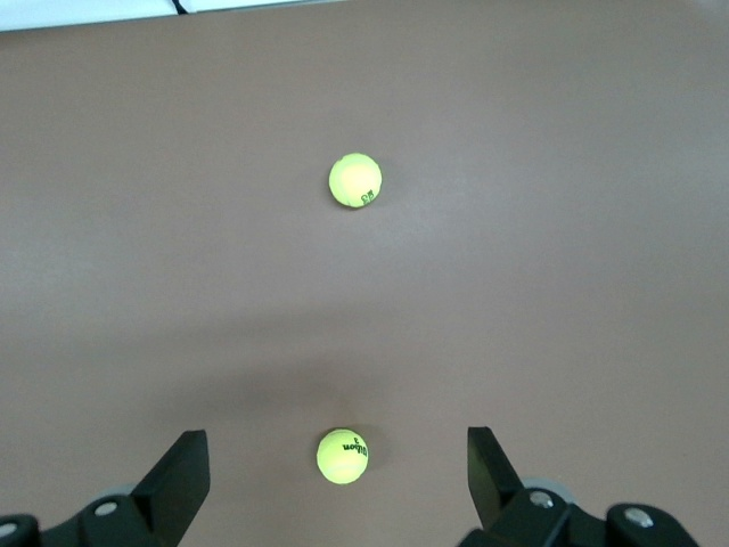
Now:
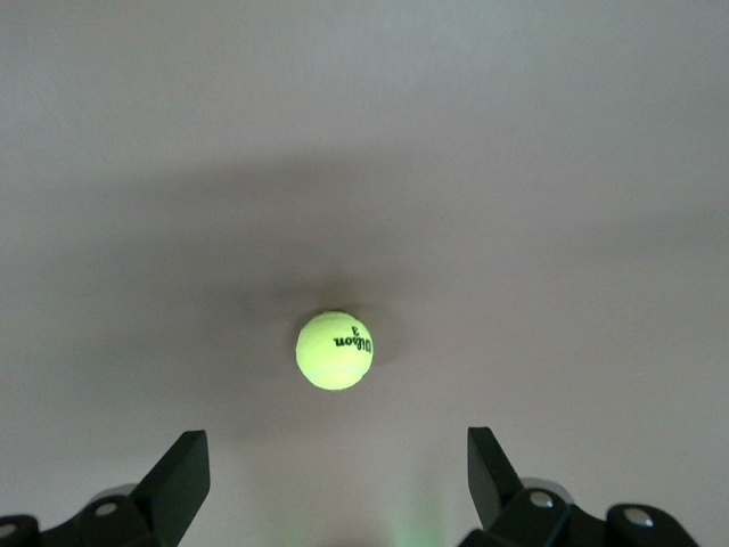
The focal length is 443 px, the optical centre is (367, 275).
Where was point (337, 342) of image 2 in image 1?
[344, 447]
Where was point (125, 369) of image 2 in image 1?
hidden
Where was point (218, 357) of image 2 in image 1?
[262, 463]
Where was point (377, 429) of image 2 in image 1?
[372, 522]
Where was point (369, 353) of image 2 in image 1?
[366, 456]
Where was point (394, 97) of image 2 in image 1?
[379, 297]
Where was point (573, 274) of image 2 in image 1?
[498, 402]
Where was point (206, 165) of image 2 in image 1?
[268, 335]
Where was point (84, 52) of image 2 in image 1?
[208, 275]
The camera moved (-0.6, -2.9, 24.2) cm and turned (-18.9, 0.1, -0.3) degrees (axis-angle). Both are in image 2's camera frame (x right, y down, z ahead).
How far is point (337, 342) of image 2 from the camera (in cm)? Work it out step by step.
In image 1: (344, 447)
Lens distortion: small
Without the rotation = (344, 447) rotated by (18.9, -0.1, 0.3) degrees = (344, 293)
Parallax in y = 293 − 342 = -49 px
Pixels from centre = 293 − 275 = 18 px
Depth = (focal length × move down − pixels from centre × move ahead) / parallax = (443 × (-2.9) − 18 × 24.2) / (-49) = (-1284.7 − 435.6) / (-49) = -1720.3 / (-49) = 35.1 cm
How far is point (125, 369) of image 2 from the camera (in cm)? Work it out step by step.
In image 1: hidden, so can't triangulate
Estimated depth ≈ 42.3 cm
